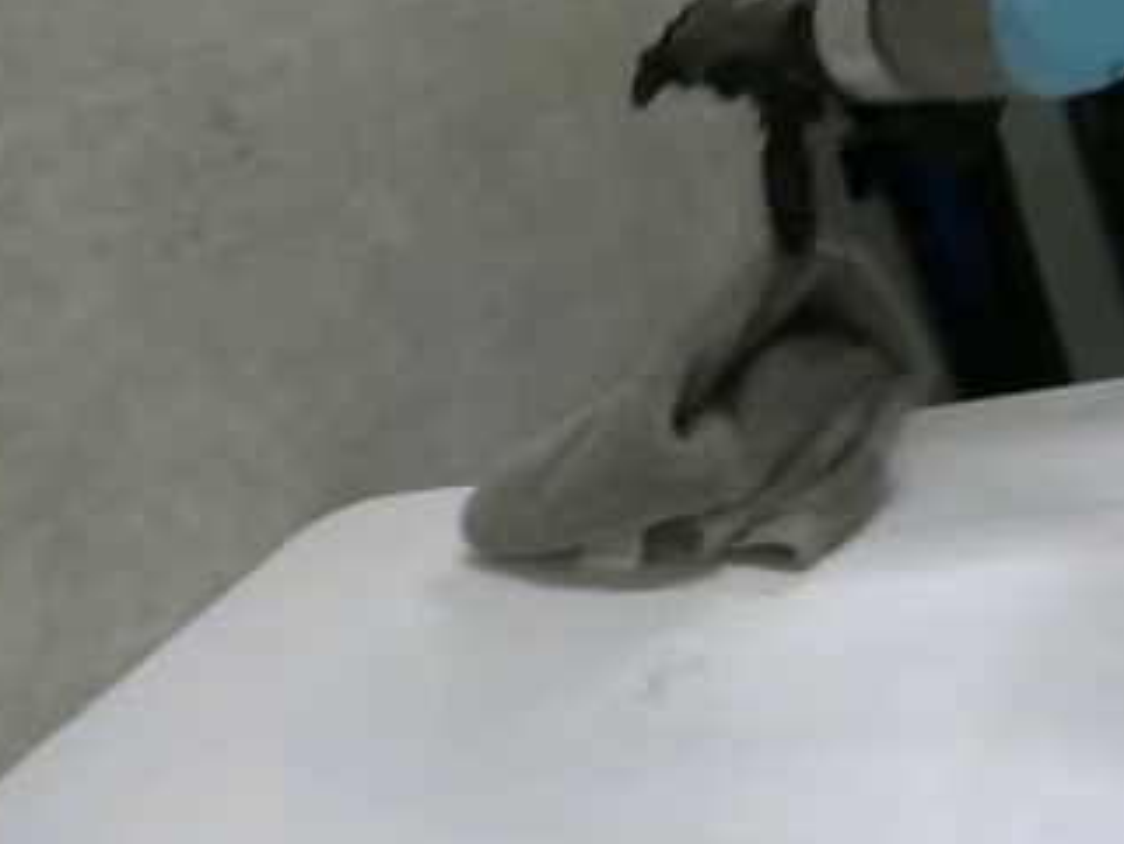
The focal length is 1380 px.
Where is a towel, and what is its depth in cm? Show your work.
Pixel: (751, 436)
Opposite edges: (592, 570), (908, 309)
Size in the image = sqrt((908 - 592)**2 + (570 - 309)**2) = 410 px
Physical size ~ 20.0 cm
Depth = focal length * physical size / size in the image = 1380 * 20.0 / 410 = 67.3 cm
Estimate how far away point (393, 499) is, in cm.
91.2
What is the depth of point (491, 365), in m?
1.136
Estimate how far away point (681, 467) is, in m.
0.606
